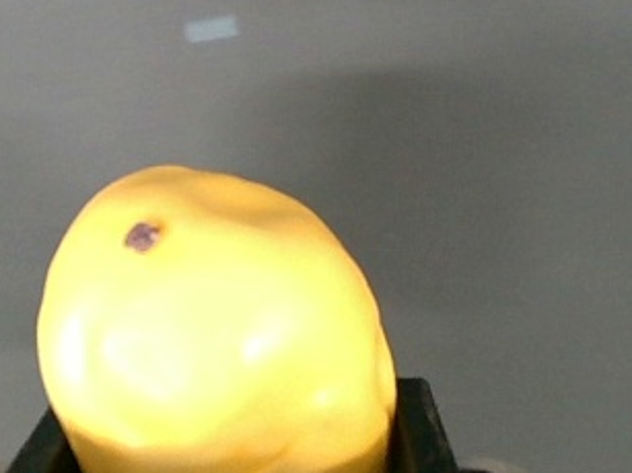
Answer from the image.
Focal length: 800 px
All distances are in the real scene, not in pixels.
Estimate the distance that separates pixel (3, 21) and pixel (66, 42). Roughly is fine.
2 centimetres.
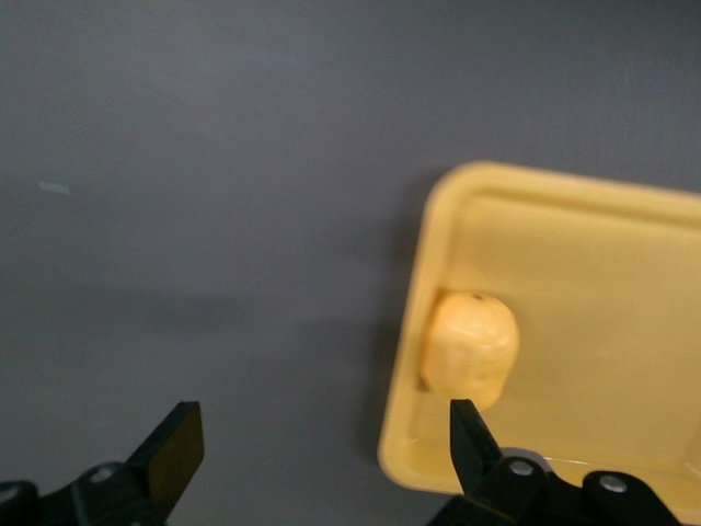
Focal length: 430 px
Estimate the distance that separates pixel (583, 331) and pixel (236, 214). Roughly is fine.
28 centimetres.
